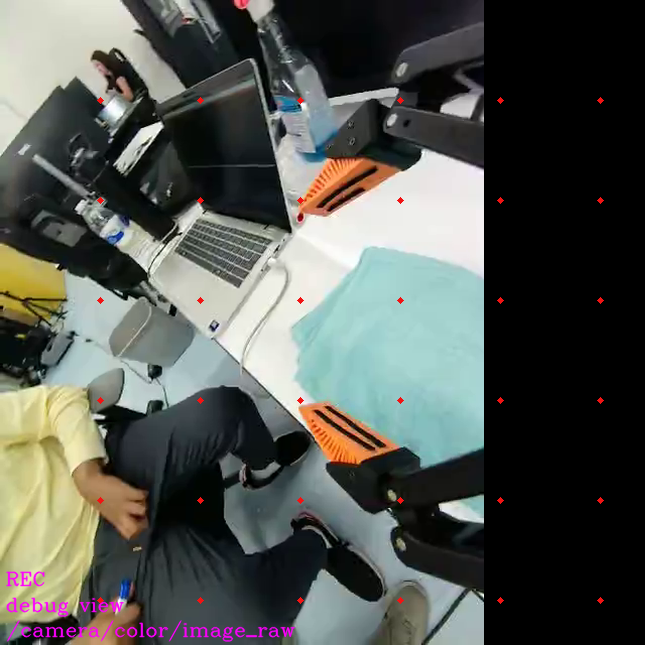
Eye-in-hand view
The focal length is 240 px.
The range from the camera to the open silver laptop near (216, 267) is 47.5 centimeters.
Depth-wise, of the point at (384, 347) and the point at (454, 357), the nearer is the point at (454, 357).
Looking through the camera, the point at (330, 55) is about 38.5 centimeters away.
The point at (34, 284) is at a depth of 323.6 centimeters.
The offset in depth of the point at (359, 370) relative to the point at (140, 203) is -34.7 centimeters.
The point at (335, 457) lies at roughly 13.4 centimeters from the camera.
